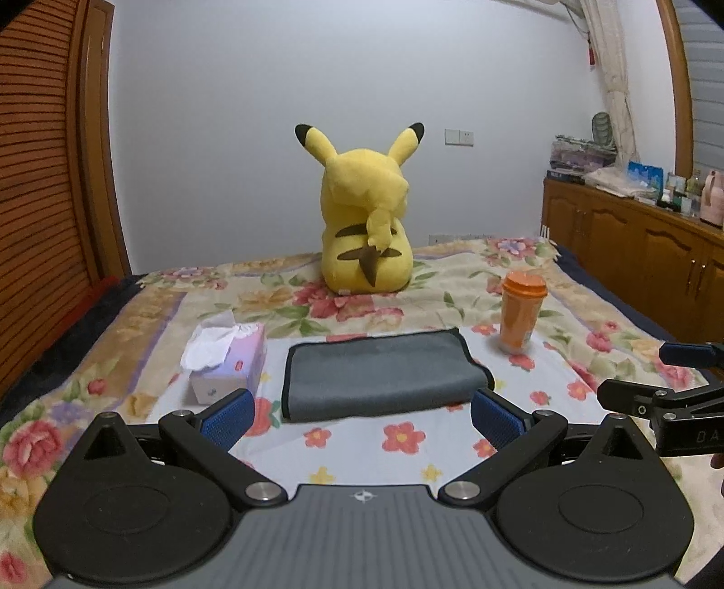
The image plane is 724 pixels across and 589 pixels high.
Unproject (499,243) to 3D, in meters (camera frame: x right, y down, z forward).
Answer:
(0.485, -0.259, 1.146)

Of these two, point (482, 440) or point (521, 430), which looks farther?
point (482, 440)

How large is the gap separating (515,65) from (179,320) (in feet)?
6.921

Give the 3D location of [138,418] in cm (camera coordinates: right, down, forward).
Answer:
(-36.3, 16.6, 42.7)

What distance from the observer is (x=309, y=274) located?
955 millimetres

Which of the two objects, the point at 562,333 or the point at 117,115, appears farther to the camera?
the point at 117,115

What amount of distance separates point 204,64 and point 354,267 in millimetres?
1542

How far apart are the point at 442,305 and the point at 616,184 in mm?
1288

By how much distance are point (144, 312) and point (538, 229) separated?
7.000 ft

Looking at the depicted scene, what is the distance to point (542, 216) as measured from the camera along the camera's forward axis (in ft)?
6.171

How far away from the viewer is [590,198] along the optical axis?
1393 mm

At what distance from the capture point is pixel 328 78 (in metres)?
1.415

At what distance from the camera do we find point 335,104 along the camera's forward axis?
148.9cm

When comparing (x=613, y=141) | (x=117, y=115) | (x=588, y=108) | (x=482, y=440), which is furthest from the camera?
(x=588, y=108)

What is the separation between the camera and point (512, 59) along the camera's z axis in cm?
141.8

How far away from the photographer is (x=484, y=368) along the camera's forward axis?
0.482 meters

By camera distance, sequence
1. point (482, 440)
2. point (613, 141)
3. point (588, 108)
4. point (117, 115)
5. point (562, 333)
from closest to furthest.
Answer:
1. point (482, 440)
2. point (562, 333)
3. point (117, 115)
4. point (613, 141)
5. point (588, 108)

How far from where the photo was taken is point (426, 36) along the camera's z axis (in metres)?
1.347

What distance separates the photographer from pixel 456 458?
0.369 meters

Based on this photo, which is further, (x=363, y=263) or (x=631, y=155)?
(x=631, y=155)

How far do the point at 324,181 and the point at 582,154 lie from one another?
1.555 m

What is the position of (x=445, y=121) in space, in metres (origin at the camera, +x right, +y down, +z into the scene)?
(0.428, -1.052, 1.589)

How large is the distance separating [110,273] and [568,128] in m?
2.445
